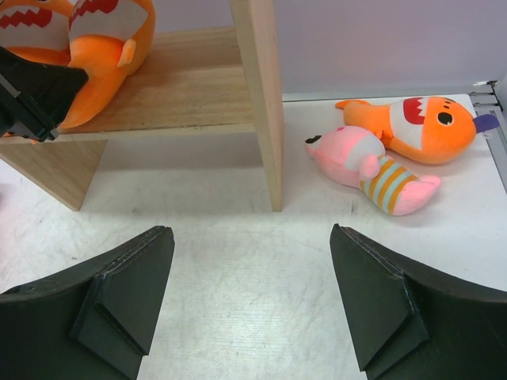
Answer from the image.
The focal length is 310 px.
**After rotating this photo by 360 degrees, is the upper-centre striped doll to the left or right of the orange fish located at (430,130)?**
left

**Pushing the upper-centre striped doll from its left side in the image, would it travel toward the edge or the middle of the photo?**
the edge

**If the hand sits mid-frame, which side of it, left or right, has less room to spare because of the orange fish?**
right

